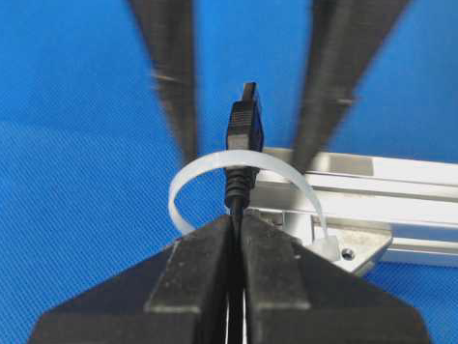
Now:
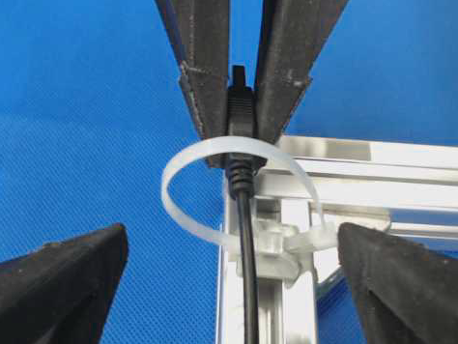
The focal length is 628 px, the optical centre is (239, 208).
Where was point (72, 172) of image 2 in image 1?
[77, 181]
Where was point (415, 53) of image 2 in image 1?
[415, 68]
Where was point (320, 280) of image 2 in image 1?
hidden
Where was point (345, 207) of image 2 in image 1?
[347, 221]
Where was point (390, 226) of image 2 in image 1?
[392, 241]
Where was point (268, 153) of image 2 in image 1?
[275, 167]
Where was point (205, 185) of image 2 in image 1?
[208, 195]
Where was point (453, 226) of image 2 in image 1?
[452, 242]
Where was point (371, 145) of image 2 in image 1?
[373, 160]
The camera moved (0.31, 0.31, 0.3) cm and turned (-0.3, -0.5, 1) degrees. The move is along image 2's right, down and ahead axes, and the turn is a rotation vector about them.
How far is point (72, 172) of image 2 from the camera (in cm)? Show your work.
In image 1: (77, 181)
Lens distortion: small
Without the rotation = (77, 181) rotated by (0.3, 0.5, -1) degrees = (82, 181)
Parallax in x = 82 - 72 = 10 px
Pixels from centre = 82 - 239 = -157 px
Depth = (focal length * move right - pixels from centre * move ahead) / parallax = (628 * 0.31 - (-157) * 0.3) / 10 = (194.68 - (-47.1)) / 10 = 241.78 / 10 = 24.2 cm
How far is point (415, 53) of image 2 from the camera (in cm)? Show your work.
In image 1: (415, 68)
Lens distortion: small
Without the rotation = (415, 68) rotated by (0.3, 0.5, -1) degrees = (419, 61)
Parallax in y = 61 - 53 = 8 px, too small to triangulate
Estimated depth ~ 30.3 cm
